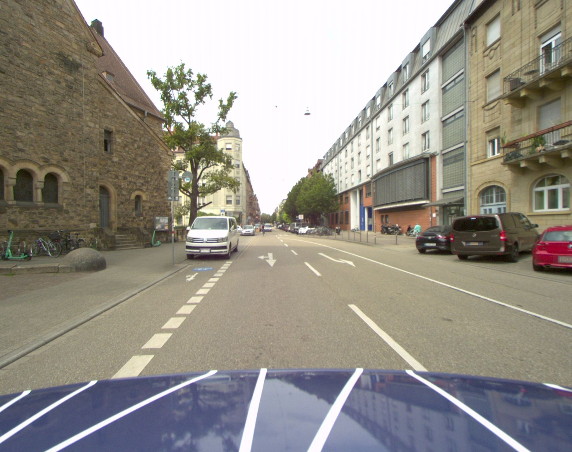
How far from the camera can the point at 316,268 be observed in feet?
35.0

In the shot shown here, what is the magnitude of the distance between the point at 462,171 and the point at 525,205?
6822 mm

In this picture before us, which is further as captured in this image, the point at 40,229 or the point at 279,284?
the point at 40,229

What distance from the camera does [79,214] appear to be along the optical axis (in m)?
13.4

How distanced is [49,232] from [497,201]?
2705 cm

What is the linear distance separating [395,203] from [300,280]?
83.7ft

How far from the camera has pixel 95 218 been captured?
46.5ft

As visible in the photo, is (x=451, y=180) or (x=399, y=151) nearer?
(x=451, y=180)

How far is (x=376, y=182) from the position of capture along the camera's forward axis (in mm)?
36880

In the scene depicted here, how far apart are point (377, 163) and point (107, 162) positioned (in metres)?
32.0

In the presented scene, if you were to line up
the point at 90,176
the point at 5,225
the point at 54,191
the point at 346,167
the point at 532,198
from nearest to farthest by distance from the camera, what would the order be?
1. the point at 5,225
2. the point at 54,191
3. the point at 90,176
4. the point at 532,198
5. the point at 346,167

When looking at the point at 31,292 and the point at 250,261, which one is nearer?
the point at 31,292

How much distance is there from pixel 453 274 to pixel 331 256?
594 cm

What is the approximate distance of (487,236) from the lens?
1118 cm

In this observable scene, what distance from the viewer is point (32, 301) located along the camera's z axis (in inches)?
226

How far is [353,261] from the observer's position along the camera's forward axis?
13.1m

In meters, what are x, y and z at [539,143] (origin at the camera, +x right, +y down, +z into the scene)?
(13.00, -4.27, 15.76)

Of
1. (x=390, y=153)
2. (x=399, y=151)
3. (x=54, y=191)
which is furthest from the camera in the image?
(x=390, y=153)

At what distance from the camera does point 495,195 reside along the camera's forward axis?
19440 millimetres

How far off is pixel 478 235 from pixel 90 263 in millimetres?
13782

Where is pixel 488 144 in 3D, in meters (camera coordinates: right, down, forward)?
(13.24, -5.34, 19.83)

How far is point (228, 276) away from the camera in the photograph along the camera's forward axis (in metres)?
9.04

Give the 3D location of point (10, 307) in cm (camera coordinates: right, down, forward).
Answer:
(-552, 163, 523)
